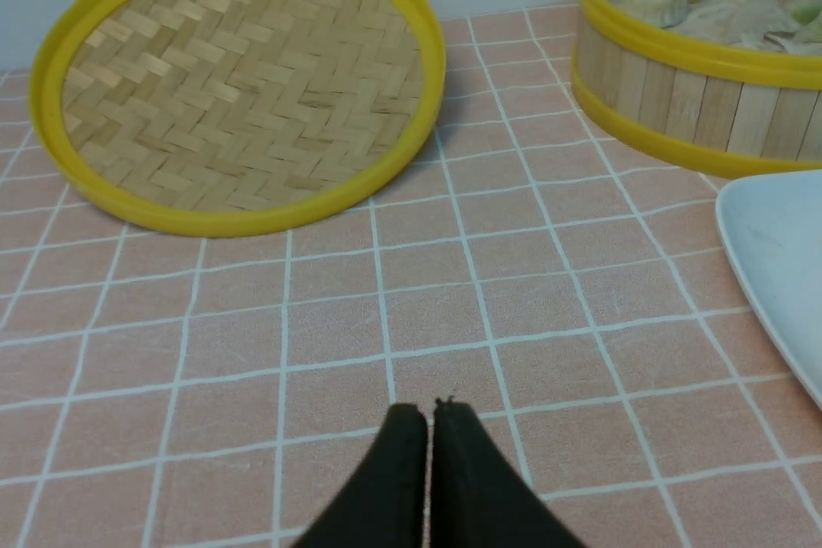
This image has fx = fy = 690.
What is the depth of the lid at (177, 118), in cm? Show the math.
True span ≈ 24.2 cm
Opposite edges: (31, 118), (436, 118)
Span in pixels = 436 - 31 = 405 px
Depth = focal length × true span / span in pixels = 690 × 24.2 / 405 = 41.2 cm
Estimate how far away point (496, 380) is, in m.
0.30
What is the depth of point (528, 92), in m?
0.48
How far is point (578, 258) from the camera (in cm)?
35.0
